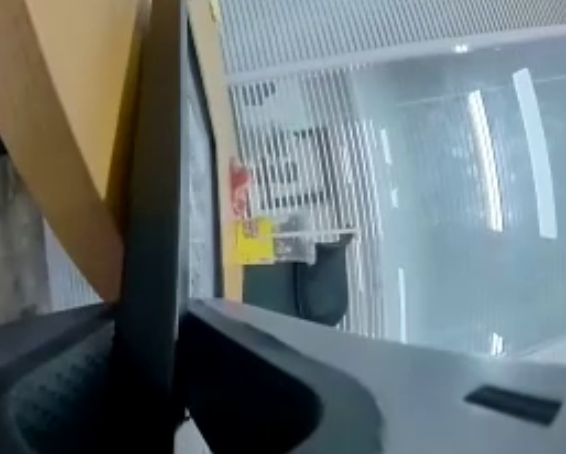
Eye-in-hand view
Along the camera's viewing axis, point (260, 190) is 42.1 in out.
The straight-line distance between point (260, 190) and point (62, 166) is 39.4 in.
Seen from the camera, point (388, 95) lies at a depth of 41.8 in.
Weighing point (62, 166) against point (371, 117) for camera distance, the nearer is point (62, 166).
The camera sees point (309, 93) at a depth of 40.8 in.
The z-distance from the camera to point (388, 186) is 43.5 in.
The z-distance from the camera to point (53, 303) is 37.5 in.
